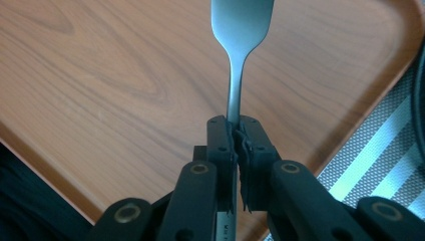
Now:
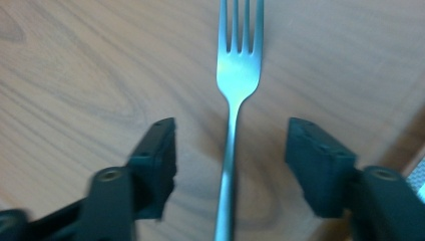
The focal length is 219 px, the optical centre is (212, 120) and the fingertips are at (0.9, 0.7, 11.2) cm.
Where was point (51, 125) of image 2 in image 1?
[91, 99]
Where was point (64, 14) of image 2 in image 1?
[106, 14]
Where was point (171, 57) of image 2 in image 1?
[188, 51]
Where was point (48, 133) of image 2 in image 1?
[89, 105]
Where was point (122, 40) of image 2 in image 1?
[151, 36]
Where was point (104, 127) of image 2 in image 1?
[134, 101]
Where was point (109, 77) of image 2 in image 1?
[139, 64]
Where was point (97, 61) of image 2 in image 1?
[131, 51]
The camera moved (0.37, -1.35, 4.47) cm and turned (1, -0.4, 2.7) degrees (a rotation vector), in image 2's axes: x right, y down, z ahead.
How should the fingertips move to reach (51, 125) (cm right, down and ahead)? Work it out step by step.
Same point in image 1: (91, 99)
Lens distortion: small
Without the rotation = (91, 99) rotated by (-1, 0.4, -2.7) degrees = (92, 109)
Shift in x = 92 - 51 = 41 px
Pixels from centre = 92 - 212 = -120 px
Depth = (focal length * move right - pixels from centre * move ahead) / shift = (219 * 0.37 - (-120) * 4.47) / 41 = (81.03 - (-536.4)) / 41 = 617.43 / 41 = 15.1 cm
Right of the camera = (x - centre x) * depth / focal length = (51 - 212) * 15.1 / 219 = -11.1 cm
Down from the camera = (y - centre y) * depth / focal length = (125 - 120) * 15.1 / 219 = 0.3 cm
From the fingertips = (right, down, depth) - fingertips = (-11.1, 0.3, 15.1) - (0.9, 0.7, 11.2) = (-12.0, -0.4, 3.9) cm
Is that point where the fingertips would close? no
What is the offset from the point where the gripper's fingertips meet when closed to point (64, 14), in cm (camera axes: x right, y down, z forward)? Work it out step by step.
Same point in image 1: (106, 14)
Lens distortion: small
Without the rotation = (106, 14) rotated by (-1, 0.4, -2.7) degrees = (104, 24)
Shift in x = 104 - 64 = 40 px
Pixels from centre = 104 - 212 = -108 px
Depth = (focal length * move right - pixels from centre * move ahead) / shift = (219 * 0.37 - (-108) * 4.47) / 40 = (81.03 - (-482.76)) / 40 = 563.79 / 40 = 14.1 cm
Right of the camera = (x - centre x) * depth / focal length = (64 - 212) * 14.1 / 219 = -9.5 cm
Down from the camera = (y - centre y) * depth / focal length = (14 - 120) * 14.1 / 219 = -6.8 cm
From the fingertips = (right, down, depth) - fingertips = (-9.5, -6.8, 14.1) - (0.9, 0.7, 11.2) = (-10.4, -7.5, 2.9) cm
Is that point where the fingertips would close? no
